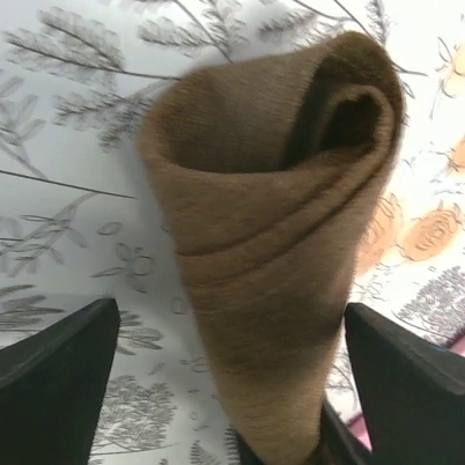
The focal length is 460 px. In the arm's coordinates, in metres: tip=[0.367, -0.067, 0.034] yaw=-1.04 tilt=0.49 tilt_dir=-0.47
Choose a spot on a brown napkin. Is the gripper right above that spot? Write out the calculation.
Brown napkin: pixel (267, 153)
Spot straight below the gripper: (229, 311)
Error right in the image ≈ 0.008 m
Error up in the image ≈ 0.055 m
Image right, in the arm's axes = (cos(yaw), sin(yaw)) = (cos(-1.04), sin(-1.04)) = (0.506, -0.862)
Image up, in the arm's axes = (-sin(yaw), cos(yaw)) = (0.862, 0.506)
Move = error right * image right + error up * image up = 0.008 * (0.506, -0.862) + 0.055 * (0.862, 0.506) = (0.051, 0.021) m
New position = tip + move = (0.367, -0.067) + (0.051, 0.021) = (0.418, -0.046) m
Distance to move = sqrt(0.051^2 + 0.021^2) = 0.055 m
Lined up (within 0.02 m)? 0.055 >= 0.02, so no
